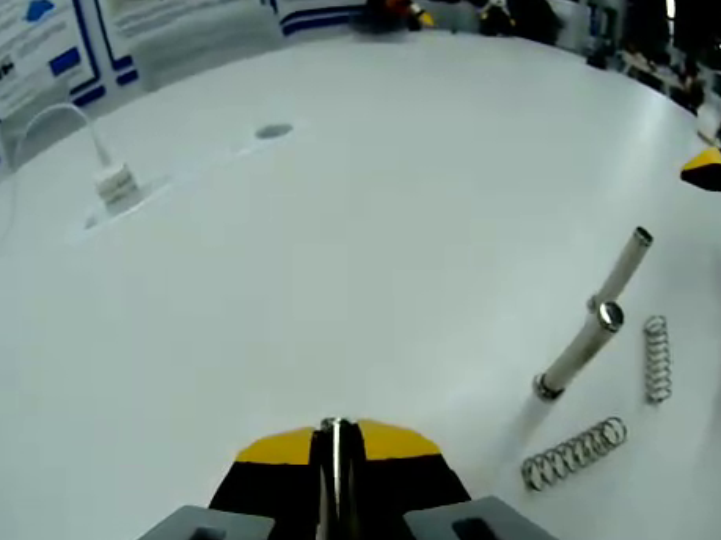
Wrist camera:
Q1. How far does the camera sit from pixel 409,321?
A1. 16.2 centimeters

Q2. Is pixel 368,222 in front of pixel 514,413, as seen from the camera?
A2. no

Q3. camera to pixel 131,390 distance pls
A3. 13.2 centimeters

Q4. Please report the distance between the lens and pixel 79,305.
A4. 16.9 centimeters

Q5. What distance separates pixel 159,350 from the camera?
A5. 14.9 centimeters

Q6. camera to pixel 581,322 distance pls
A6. 15.5 centimeters

